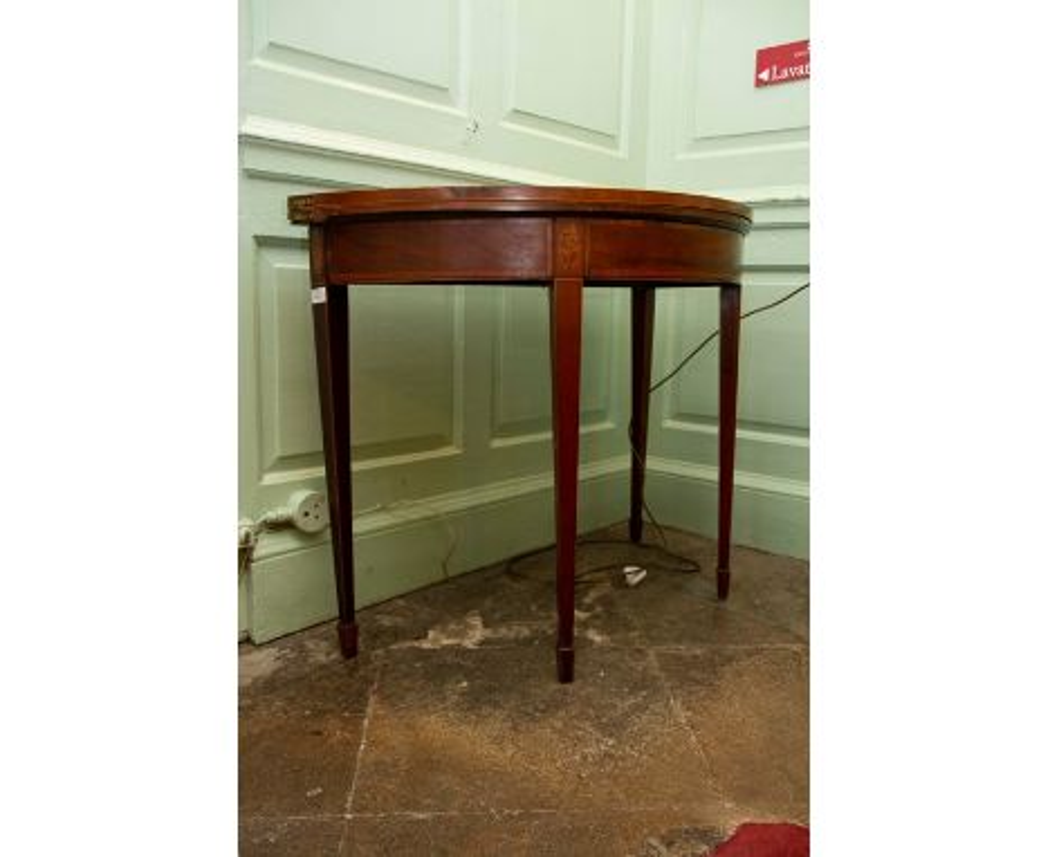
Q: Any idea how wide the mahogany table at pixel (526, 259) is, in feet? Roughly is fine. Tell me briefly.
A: In reality, the mahogany table at pixel (526, 259) is 3 feet wide.
